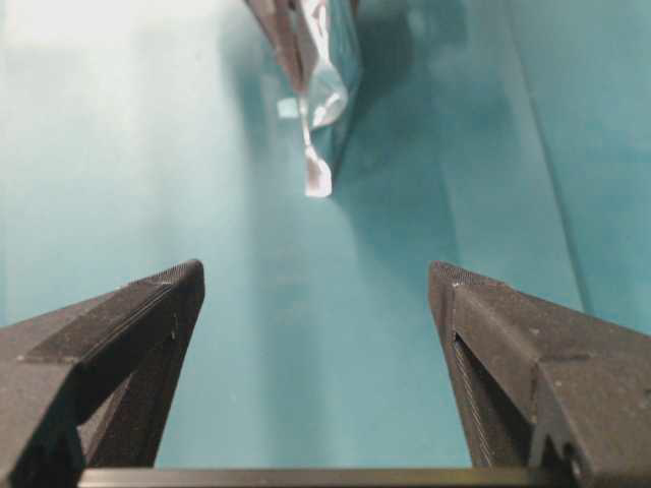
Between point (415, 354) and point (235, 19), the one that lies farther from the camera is point (235, 19).
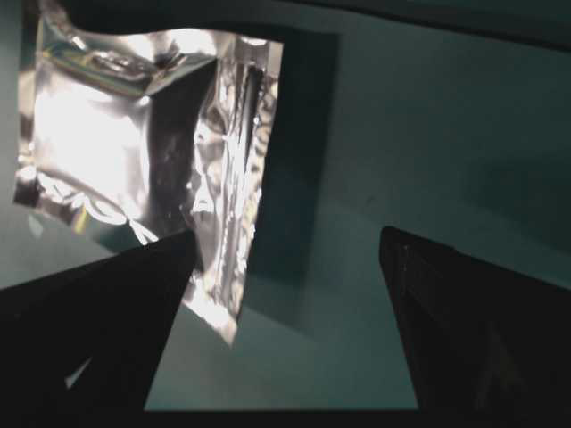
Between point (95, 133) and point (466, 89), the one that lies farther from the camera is point (95, 133).
